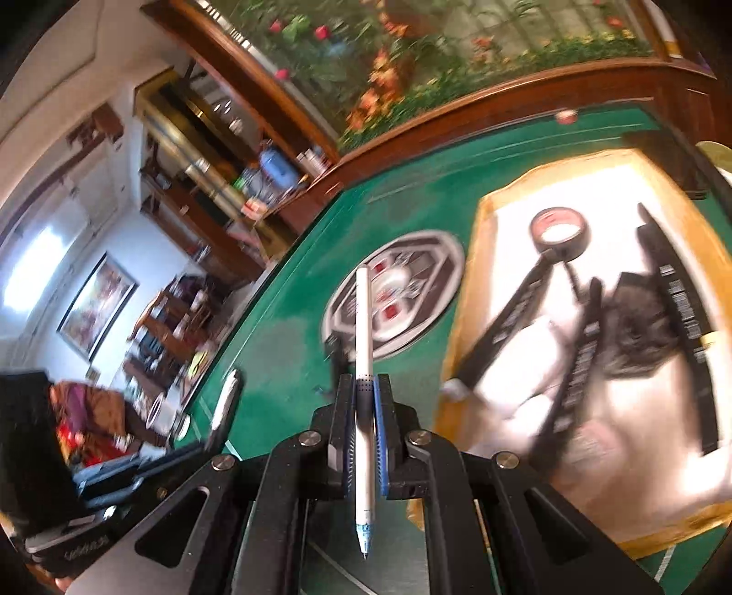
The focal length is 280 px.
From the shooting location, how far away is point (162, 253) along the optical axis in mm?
3901

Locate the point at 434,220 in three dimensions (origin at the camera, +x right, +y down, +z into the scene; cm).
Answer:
(9.4, -11.9, 35.8)

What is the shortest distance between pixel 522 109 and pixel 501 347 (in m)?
1.145

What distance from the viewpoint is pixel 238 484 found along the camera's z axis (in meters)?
0.063

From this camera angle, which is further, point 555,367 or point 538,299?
point 538,299

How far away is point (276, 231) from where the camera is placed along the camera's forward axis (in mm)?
2225

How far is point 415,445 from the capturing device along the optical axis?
7.5cm

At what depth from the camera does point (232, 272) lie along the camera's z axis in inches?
150.88

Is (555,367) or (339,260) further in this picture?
(339,260)

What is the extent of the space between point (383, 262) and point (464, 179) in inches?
7.52

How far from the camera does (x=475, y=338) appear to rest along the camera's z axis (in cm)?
18.3

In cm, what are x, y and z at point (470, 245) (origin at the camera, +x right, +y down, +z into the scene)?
(11.3, -6.7, 28.0)

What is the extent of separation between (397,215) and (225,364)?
0.428 metres

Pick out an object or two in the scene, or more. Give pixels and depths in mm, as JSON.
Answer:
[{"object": "tape roll", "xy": [559, 231], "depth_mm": 190}, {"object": "white pen", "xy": [364, 348], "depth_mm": 136}, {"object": "yellow-rimmed tray", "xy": [494, 202], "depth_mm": 253}]

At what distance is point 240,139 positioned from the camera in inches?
76.52

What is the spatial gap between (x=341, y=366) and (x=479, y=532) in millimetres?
247

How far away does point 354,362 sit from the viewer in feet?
0.910

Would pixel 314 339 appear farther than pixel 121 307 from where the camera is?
No
